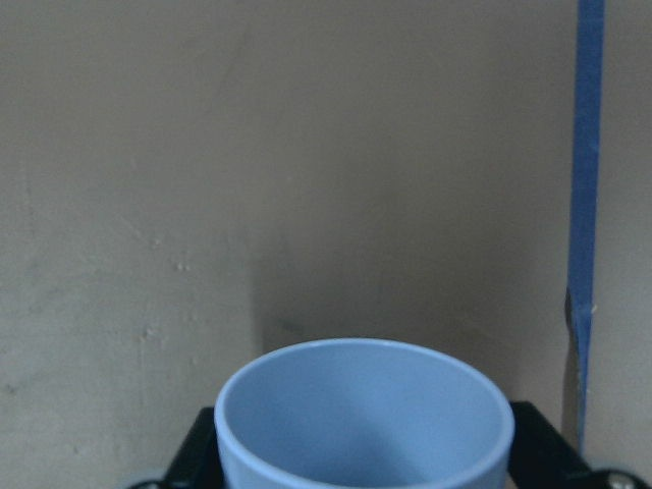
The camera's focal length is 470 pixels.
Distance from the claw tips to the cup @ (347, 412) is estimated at 0.007 metres.
